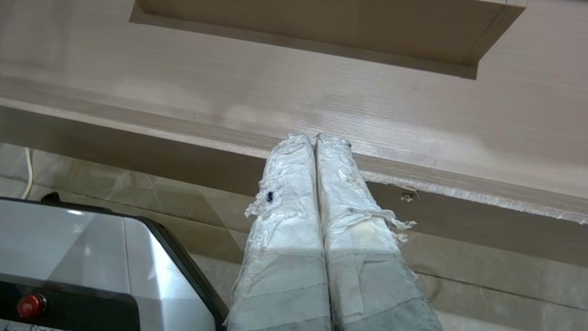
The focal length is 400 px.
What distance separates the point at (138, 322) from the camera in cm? approximately 42.0 cm
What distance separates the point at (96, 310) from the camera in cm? approximately 42.4 cm
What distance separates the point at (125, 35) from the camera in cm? approximately 48.1 cm
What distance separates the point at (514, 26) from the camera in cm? approximately 46.3 cm
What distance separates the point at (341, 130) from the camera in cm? approximately 44.3 cm
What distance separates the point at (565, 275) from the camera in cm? approximately 63.3 cm
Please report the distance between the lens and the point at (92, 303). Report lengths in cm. approximately 42.6 cm
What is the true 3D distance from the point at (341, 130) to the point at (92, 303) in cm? approximately 33.4 cm
